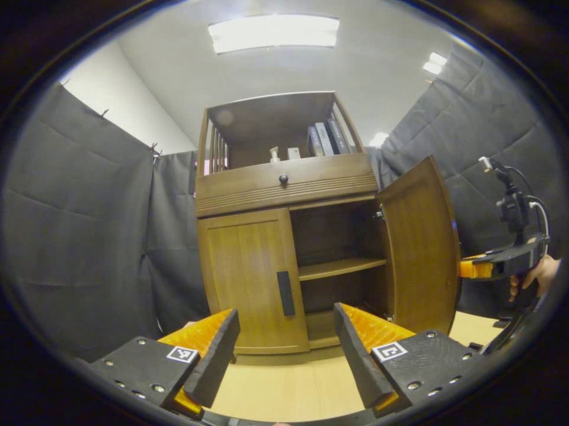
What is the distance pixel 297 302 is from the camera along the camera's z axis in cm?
52.9

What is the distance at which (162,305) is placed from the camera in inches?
37.52

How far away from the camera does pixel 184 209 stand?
4.161 ft

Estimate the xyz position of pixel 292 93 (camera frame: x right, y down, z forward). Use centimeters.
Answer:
(4.1, -68.2, 77.8)

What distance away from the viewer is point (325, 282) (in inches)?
32.69

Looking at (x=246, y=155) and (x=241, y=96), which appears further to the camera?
(x=241, y=96)

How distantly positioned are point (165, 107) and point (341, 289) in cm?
324.6

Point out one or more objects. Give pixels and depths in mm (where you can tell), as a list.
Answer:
- brown wooden shoe cabinet (284, 177): 603 mm
- bare shelf (340, 267)
- dark vertical handle (285, 293): 522 mm

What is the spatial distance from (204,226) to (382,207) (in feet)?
1.924

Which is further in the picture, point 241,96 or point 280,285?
point 241,96

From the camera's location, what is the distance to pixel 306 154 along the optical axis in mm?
1098

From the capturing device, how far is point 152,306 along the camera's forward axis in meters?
0.851

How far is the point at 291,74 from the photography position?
6.049 ft

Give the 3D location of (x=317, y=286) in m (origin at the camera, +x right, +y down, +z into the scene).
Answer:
(0.156, 0.395, 0.824)

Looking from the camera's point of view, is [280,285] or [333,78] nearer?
[280,285]

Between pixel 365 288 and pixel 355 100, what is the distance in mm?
2826

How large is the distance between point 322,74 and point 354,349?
285.7cm

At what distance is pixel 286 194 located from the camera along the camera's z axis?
606 mm
